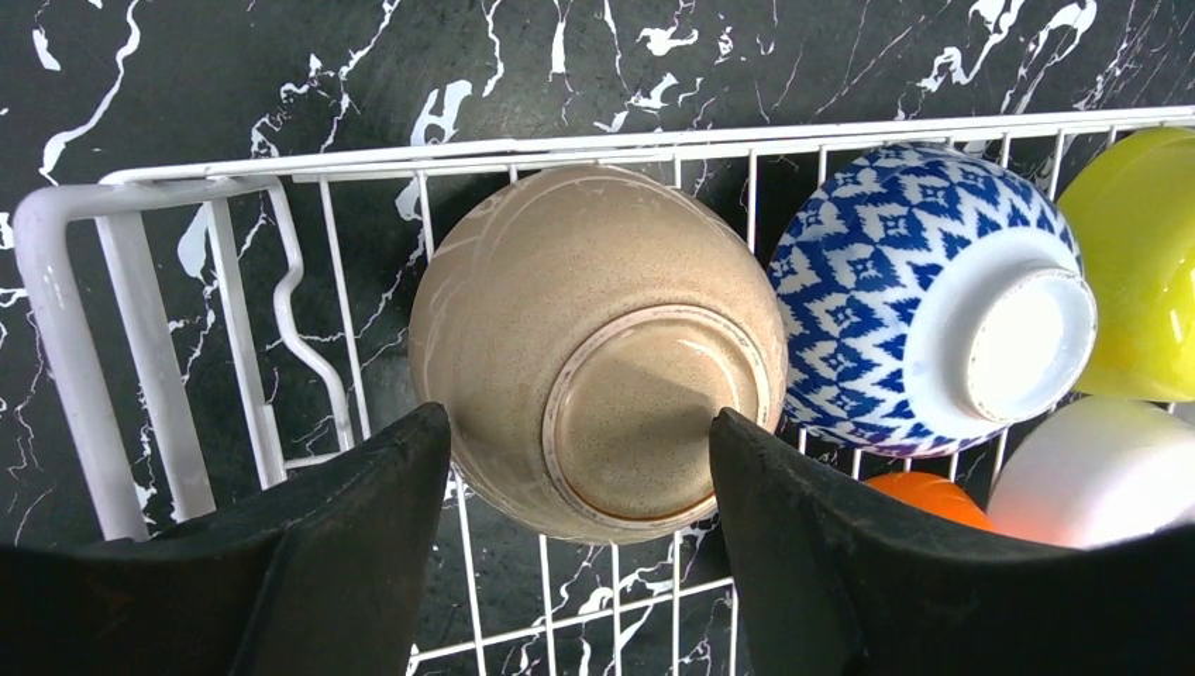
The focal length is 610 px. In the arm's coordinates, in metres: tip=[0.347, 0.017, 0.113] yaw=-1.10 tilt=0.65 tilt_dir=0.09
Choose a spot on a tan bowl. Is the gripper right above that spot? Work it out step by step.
Tan bowl: at (599, 330)
Spot straight below the gripper: (577, 416)
Gap right in the image ≈ 0.002 m
Gap up in the image ≈ 0.024 m
Image right, in the arm's axes = (cos(yaw), sin(yaw)) = (cos(-1.10), sin(-1.10)) = (0.454, -0.891)
Image up, in the arm's axes = (-sin(yaw), cos(yaw)) = (0.891, 0.454)
Move = gap right * image right + gap up * image up = 0.002 * (0.454, -0.891) + 0.024 * (0.891, 0.454) = (0.022, 0.009) m
Target = tip + move = (0.347, 0.017) + (0.022, 0.009) = (0.369, 0.026) m
Length of the move = sqrt(0.022^2 + 0.009^2) = 0.024 m
Lined up (within 0.02 m)? 0.024 >= 0.02, so no
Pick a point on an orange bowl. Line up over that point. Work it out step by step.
Orange bowl: at (919, 489)
Spot straight below the gripper: (577, 416)
Gap right in the image ≈ 0.156 m
Gap up in the image ≈ -0.067 m
Image right, in the arm's axes = (cos(yaw), sin(yaw)) = (cos(-1.10), sin(-1.10)) = (0.454, -0.891)
Image up, in the arm's axes = (-sin(yaw), cos(yaw)) = (0.891, 0.454)
Move = gap right * image right + gap up * image up = 0.156 * (0.454, -0.891) + (-0.067) * (0.891, 0.454) = (0.011, -0.169) m
Target = tip + move = (0.347, 0.017) + (0.011, -0.169) = (0.358, -0.152) m
Length of the move = sqrt(0.011^2 + (-0.169)^2) = 0.169 m
Already lined up (within 0.02 m)? 0.169 >= 0.02, so no
